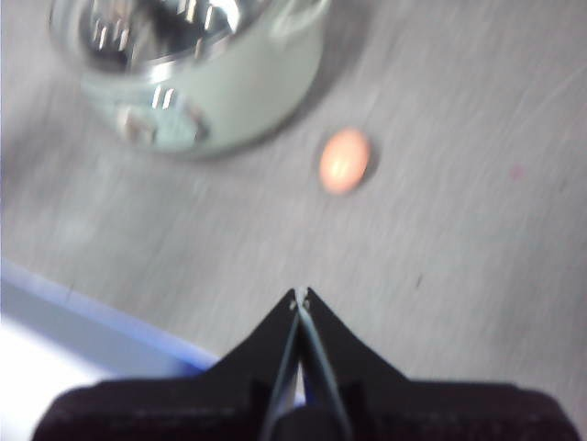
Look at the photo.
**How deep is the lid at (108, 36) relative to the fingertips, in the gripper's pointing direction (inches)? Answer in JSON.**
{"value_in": 14.5}

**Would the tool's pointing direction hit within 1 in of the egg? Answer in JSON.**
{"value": false}

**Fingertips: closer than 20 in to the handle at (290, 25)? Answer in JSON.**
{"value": true}

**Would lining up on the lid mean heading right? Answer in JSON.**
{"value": false}

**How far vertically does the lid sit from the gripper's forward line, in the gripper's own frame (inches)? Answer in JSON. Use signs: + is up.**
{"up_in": 3.7}

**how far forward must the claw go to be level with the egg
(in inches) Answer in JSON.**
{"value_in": 10.2}

